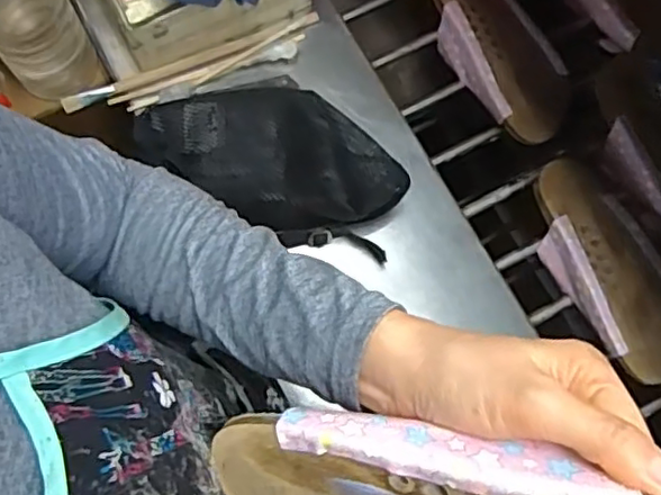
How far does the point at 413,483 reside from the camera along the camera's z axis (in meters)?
0.272

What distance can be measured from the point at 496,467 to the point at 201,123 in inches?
17.50

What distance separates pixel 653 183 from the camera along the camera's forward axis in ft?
2.425

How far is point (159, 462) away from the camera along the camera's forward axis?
0.807 ft

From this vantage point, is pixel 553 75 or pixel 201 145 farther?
pixel 553 75

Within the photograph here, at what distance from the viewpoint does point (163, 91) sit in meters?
0.694

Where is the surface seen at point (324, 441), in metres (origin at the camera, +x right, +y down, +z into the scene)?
(-0.003, 0.080, 0.281)

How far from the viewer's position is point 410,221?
688mm

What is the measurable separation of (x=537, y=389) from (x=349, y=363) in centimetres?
8.1

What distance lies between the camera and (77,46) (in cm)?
75.1

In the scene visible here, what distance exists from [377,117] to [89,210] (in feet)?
1.424

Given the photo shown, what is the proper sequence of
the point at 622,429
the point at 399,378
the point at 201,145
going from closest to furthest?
the point at 622,429 → the point at 399,378 → the point at 201,145

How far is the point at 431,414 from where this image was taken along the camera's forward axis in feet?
0.915

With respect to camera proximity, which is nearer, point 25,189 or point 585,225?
point 25,189

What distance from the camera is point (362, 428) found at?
0.923 feet

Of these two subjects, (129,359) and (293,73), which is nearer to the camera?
(129,359)

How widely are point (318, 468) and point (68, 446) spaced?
0.363ft

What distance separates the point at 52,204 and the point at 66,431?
11.1 cm

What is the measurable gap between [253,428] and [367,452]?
0.054m

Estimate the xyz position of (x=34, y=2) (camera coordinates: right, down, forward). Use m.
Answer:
(-0.312, -0.257, 0.705)

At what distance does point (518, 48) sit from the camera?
755mm

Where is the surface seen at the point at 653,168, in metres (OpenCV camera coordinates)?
(0.334, -0.082, 0.739)

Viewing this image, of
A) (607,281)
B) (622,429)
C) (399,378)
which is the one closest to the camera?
(622,429)
